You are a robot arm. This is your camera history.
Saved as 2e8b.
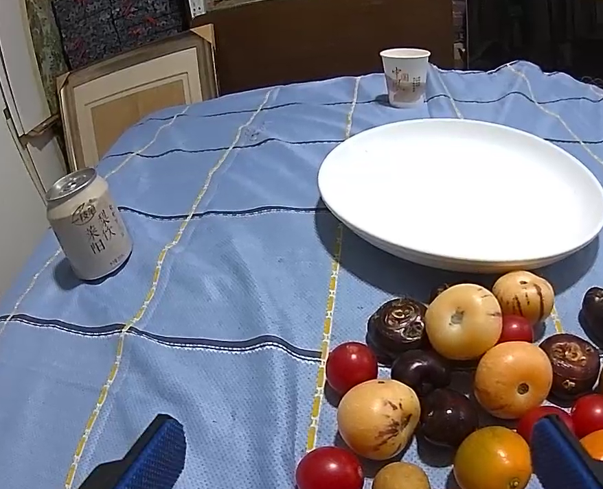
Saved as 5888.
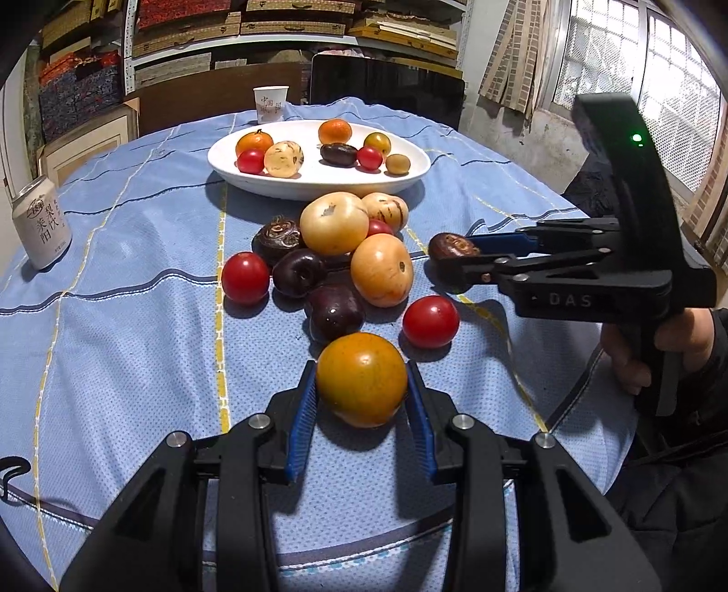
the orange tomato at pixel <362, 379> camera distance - 9.7 cm
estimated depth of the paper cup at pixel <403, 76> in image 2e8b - 56.8 cm
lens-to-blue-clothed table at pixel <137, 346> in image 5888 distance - 12.5 cm
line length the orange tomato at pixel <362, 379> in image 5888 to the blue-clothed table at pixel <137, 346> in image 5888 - 13.5 cm
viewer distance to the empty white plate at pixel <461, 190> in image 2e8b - 37.7 cm
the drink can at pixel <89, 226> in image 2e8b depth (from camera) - 33.7 cm
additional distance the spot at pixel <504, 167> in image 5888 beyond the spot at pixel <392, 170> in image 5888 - 13.0 cm
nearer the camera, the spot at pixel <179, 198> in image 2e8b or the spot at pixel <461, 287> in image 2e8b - the spot at pixel <461, 287> in image 2e8b
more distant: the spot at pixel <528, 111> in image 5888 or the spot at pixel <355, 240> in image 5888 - the spot at pixel <528, 111> in image 5888
